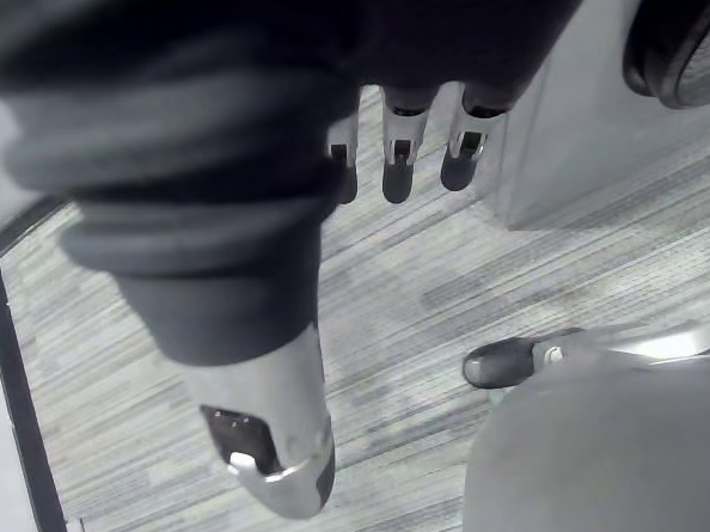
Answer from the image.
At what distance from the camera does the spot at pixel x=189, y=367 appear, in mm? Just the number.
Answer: 52
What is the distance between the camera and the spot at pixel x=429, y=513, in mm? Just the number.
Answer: 567
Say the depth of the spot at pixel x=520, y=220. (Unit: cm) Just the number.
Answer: 59.0
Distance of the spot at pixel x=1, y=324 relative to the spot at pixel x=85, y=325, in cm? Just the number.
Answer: 20.6
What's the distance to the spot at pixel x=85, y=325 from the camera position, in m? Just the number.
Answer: 0.889
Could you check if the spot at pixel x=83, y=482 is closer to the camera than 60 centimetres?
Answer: No.
